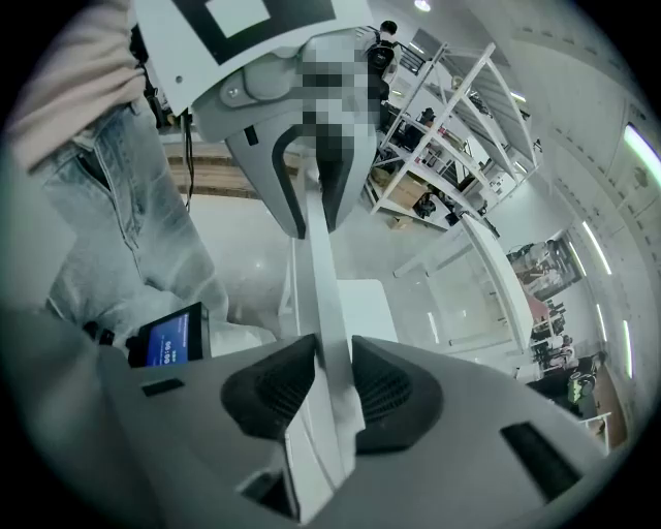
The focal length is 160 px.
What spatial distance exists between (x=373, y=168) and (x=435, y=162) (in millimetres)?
3335

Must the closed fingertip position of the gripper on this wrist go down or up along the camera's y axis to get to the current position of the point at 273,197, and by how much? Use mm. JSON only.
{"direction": "up", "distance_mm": 98}

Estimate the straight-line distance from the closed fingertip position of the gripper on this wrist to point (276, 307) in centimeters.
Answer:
88.2

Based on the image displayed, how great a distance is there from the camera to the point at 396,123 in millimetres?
1301

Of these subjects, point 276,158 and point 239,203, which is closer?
point 276,158

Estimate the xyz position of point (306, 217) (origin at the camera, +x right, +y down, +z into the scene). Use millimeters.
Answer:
(-26, -41, 147)

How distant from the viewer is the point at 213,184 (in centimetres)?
103.7

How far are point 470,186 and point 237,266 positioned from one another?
3632 mm

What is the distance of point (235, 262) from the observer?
0.924 metres

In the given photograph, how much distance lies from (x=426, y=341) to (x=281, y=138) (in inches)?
60.12

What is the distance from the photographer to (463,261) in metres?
2.112

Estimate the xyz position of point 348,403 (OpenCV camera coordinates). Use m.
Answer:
(0.011, 0.099, 0.083)

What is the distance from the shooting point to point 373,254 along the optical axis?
1.400 meters

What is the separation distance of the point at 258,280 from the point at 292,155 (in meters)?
1.273

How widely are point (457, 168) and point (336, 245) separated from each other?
20.061 ft

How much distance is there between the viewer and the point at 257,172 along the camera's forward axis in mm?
89

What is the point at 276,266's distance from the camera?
1.021 meters

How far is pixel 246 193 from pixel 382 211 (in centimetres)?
153.7

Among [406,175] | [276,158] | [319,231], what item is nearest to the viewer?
[276,158]

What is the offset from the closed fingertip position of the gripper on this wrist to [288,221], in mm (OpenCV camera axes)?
(-30, -84, 18)

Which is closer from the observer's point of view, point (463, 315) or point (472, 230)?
point (472, 230)

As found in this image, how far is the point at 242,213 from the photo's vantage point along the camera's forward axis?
111.8 cm

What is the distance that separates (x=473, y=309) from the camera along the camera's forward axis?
1592 millimetres

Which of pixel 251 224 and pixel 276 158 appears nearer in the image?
pixel 276 158

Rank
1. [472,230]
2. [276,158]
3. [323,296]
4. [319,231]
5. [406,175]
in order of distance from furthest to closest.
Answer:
1. [406,175]
2. [472,230]
3. [319,231]
4. [323,296]
5. [276,158]

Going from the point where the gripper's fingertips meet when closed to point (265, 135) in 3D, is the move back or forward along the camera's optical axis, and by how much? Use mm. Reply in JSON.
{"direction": "back", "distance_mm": 31}

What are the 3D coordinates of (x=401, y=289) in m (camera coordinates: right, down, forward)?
(0.611, 0.273, 1.304)
